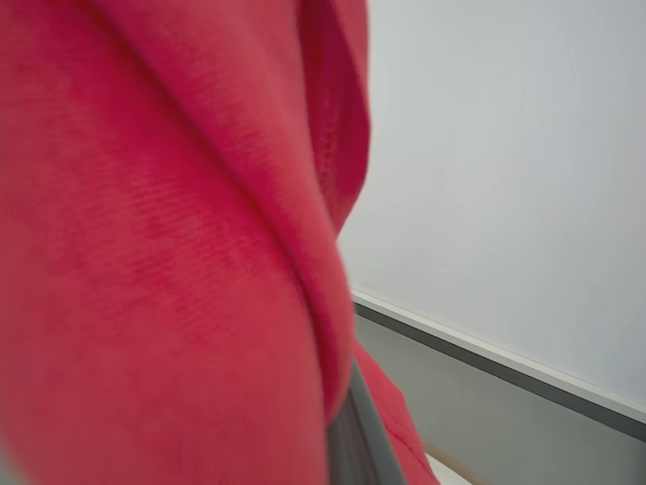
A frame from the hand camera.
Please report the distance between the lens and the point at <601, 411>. About 52.5 centimetres
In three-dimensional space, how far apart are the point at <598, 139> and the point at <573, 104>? About 5.0 centimetres
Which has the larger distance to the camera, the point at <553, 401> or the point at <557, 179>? The point at <553, 401>
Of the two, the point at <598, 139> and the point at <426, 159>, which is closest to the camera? The point at <598, 139>
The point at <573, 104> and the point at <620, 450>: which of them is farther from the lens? The point at <620, 450>
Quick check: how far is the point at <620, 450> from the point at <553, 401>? About 10.7 centimetres
